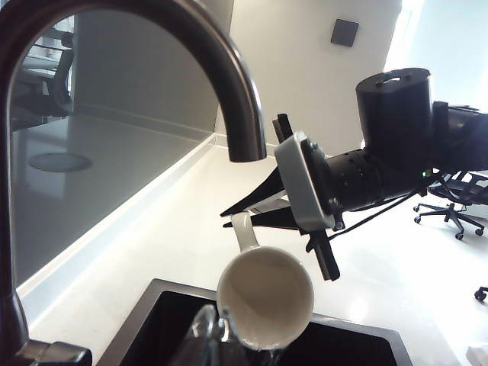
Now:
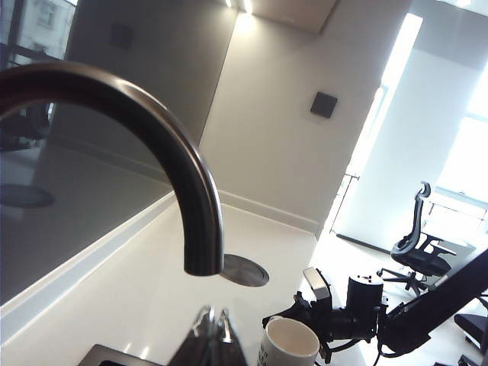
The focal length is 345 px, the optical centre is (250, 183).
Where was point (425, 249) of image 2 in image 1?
[463, 179]
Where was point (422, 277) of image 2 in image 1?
[462, 207]
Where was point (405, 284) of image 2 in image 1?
[443, 217]
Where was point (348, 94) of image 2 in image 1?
[370, 18]
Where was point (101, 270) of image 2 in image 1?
[146, 219]
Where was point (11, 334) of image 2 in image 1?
[75, 276]
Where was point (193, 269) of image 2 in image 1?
[237, 155]
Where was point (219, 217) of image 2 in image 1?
[257, 102]
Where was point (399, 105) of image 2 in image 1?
[425, 29]
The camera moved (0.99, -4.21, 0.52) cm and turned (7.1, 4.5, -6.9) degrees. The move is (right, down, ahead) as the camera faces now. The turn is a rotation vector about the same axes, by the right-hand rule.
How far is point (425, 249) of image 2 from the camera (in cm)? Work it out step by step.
Same point in image 1: (463, 179)
Lens distortion: small
With the camera's turn undone = (463, 179) rotated by (-7.1, -4.5, 6.9) degrees = (426, 244)
Parallax in y = 244 − 249 = -5 px, too small to triangulate
Estimated depth ≈ 310.7 cm
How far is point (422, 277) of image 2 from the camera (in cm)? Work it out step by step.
Same point in image 1: (462, 207)
Lens distortion: small
With the camera's turn undone = (462, 207) rotated by (-7.1, -4.5, 6.9) degrees = (423, 272)
Parallax in y = 272 − 277 = -5 px, too small to triangulate
Estimated depth ≈ 324.5 cm
